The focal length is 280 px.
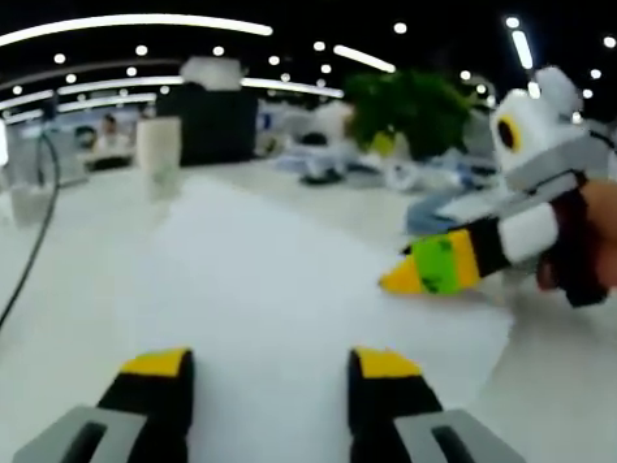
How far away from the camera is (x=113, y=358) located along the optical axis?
10.6 centimetres

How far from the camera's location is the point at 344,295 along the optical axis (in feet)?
0.60

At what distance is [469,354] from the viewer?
12.5 centimetres

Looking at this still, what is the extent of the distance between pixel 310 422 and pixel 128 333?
0.361 ft

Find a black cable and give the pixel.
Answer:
(8, 306)

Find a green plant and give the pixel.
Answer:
[418,108]

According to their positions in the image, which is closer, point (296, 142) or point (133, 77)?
point (296, 142)

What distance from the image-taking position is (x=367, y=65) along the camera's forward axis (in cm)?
505.0

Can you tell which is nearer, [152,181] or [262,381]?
[262,381]

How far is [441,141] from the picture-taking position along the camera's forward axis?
0.50 metres

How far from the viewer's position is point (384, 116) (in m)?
0.54

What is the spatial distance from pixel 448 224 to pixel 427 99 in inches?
14.71

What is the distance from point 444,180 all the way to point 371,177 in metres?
0.18

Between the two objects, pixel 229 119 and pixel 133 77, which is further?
pixel 133 77

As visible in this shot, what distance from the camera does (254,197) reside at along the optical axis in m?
0.43

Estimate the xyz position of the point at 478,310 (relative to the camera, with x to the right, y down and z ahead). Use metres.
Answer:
(0.121, 0.055, 0.163)

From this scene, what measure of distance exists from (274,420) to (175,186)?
1.353 ft

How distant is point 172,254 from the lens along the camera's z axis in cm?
22.5

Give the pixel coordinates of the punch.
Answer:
[444, 212]

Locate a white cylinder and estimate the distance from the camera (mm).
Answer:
(162, 148), 372 mm

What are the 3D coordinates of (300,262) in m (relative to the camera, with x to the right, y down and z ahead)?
(-0.007, 0.025, 0.228)
